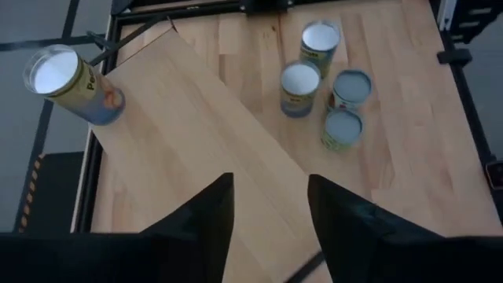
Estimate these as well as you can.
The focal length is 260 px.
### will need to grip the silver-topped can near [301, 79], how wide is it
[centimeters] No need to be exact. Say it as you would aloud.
Six centimetres

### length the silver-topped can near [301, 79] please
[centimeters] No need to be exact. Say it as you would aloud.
Ten centimetres

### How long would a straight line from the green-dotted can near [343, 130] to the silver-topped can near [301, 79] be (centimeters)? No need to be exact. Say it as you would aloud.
Eleven centimetres

